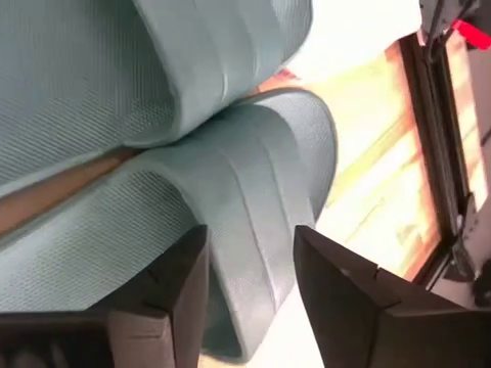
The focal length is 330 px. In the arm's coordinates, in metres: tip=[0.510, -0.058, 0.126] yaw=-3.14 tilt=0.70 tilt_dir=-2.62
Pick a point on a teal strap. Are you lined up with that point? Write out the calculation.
Teal strap: pixel (250, 174)
Where the gripper would land if lowered vertically: (224, 230)
Gap right in the picture ≈ 0.015 m
Gap up in the picture ≈ 0.020 m
Picture right, in the arm's axes = (cos(yaw), sin(yaw)) = (cos(-3.14), sin(-3.14)) = (-1.000, -0.002)
Picture up, in the arm's axes = (-sin(yaw), cos(yaw)) = (0.002, -1.000)
Move = gap right · picture right + gap up · picture up = 0.015 · (-1.000, -0.002) + 0.020 · (0.002, -1.000) = (-0.015, -0.020) m
New position = tip + move = (0.510, -0.058) + (-0.015, -0.020) = (0.495, -0.078) m
Length of the move = √((-0.015)² + (-0.020)²) = 0.025 m
Lined up (within 0.02 m)? 0.025 ≥ 0.02, so no
